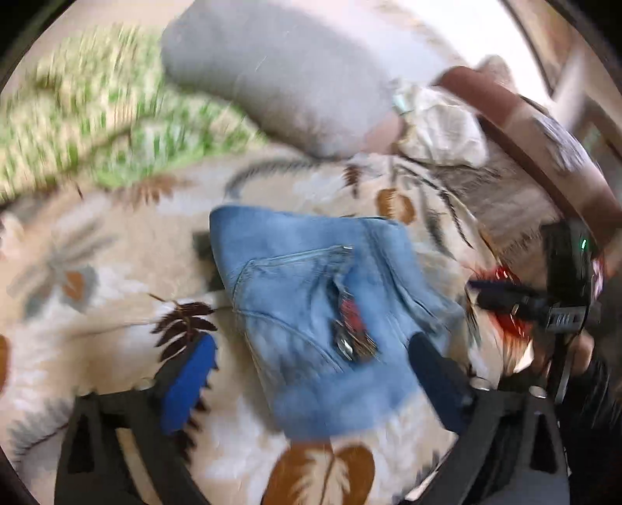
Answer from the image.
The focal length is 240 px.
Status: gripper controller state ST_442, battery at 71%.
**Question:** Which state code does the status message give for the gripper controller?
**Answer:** The gripper controller's state code is ST_442.

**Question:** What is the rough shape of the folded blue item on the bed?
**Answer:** Roughly rectangular

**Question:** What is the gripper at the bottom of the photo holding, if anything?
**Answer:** Nothing, it's open

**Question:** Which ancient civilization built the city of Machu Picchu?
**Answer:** The Inca

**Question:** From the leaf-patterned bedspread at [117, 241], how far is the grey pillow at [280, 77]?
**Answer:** 15.8 inches

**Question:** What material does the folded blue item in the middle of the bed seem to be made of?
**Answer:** Denim

